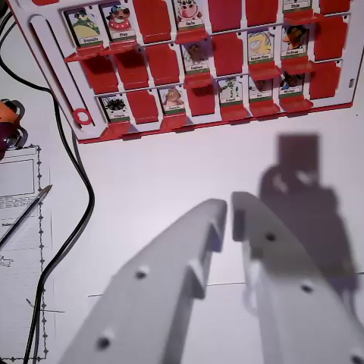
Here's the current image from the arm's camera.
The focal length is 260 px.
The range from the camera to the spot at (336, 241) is 27 centimetres.
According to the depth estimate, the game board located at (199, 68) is 25 centimetres from the camera.
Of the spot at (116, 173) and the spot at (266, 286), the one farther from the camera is the spot at (116, 173).
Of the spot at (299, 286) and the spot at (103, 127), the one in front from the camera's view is the spot at (299, 286).
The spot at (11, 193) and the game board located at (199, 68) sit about 26 centimetres from each other.
